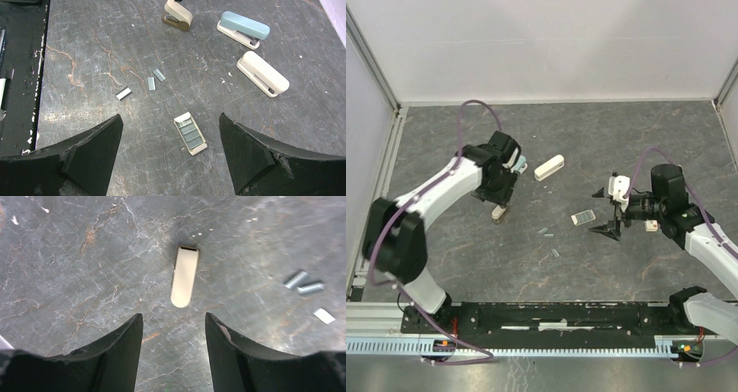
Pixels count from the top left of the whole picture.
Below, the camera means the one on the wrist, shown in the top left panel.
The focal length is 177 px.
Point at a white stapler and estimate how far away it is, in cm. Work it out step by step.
Location: (262, 73)
Edge pixels: (242, 56), (283, 92)
Apparent size = sqrt((283 - 242)^2 + (92 - 56)^2) = 55 px
True size ≈ 10.3 cm
Distance from the camera = focal length * true size / apparent size = 177 * 10.3 / 55 = 33.1 cm
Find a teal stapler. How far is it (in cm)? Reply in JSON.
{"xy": [243, 27], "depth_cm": 36.8}
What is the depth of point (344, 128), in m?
0.370
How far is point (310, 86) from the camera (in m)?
0.394
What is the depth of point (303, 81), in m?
0.396
